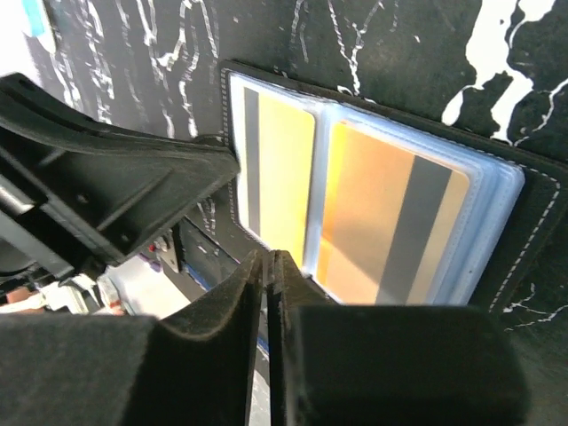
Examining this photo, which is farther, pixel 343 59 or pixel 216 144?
pixel 216 144

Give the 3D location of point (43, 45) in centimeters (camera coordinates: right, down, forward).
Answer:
(-27.5, -19.4, 39.3)

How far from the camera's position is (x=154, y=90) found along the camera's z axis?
25.1 cm

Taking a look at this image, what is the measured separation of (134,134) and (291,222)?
9.7cm

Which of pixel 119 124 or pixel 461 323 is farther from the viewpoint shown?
pixel 119 124

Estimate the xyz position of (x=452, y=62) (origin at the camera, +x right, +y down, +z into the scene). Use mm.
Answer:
(50, -46, 103)

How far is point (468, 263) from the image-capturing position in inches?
4.55

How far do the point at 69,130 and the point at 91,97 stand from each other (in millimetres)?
234

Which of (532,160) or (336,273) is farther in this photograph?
(336,273)

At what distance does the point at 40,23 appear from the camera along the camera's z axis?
362mm

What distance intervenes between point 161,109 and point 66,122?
3.55 inches

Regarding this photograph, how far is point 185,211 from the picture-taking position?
195 mm

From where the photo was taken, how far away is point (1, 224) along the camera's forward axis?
0.501 feet

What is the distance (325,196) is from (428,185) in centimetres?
5.0

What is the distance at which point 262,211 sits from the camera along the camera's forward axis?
198 millimetres

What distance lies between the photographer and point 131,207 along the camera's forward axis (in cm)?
18.8

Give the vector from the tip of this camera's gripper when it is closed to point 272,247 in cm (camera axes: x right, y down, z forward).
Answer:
(0.1, 0.1, 5.3)

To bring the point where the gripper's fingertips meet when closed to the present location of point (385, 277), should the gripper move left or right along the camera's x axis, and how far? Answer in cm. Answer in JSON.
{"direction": "right", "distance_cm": 5.0}

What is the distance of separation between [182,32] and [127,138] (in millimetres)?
71

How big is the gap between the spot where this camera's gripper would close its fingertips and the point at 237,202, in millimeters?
78

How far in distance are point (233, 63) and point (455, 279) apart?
0.456ft

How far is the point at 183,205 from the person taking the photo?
0.195m

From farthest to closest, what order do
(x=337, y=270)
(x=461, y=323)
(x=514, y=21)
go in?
(x=337, y=270) > (x=514, y=21) > (x=461, y=323)

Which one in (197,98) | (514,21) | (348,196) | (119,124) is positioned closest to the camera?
(514,21)

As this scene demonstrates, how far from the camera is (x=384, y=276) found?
0.471 feet

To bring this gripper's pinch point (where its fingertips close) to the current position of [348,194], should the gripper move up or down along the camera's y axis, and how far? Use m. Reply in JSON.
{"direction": "up", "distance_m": 0.026}

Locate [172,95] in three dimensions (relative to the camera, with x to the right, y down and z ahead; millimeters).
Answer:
(-75, -81, 234)
